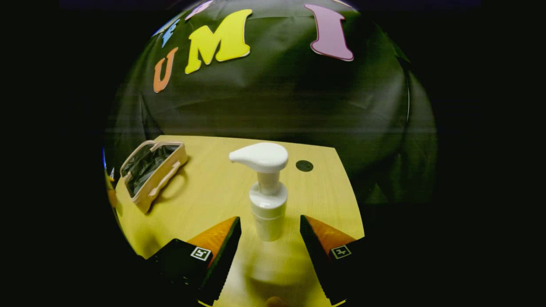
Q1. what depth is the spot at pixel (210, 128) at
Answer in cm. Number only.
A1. 62

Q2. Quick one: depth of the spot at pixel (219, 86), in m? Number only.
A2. 0.51

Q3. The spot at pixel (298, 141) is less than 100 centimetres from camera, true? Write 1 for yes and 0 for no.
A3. 1

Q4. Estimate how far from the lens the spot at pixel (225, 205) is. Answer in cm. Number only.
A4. 28

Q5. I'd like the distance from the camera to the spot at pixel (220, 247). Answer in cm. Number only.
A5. 8

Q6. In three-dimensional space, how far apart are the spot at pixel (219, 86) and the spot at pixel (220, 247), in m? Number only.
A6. 0.61

